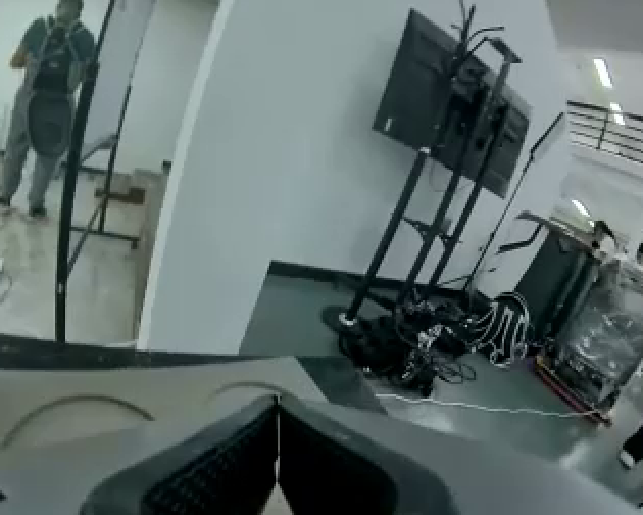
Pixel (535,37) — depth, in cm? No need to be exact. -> Approximately 185 centimeters
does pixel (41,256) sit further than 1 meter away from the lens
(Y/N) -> Y
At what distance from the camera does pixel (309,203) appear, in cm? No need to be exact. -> Approximately 170 centimeters
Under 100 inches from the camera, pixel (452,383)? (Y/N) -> Y
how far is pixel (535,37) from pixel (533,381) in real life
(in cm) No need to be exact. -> Approximately 251 centimeters
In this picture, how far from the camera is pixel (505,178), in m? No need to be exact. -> Approximately 1.88 meters
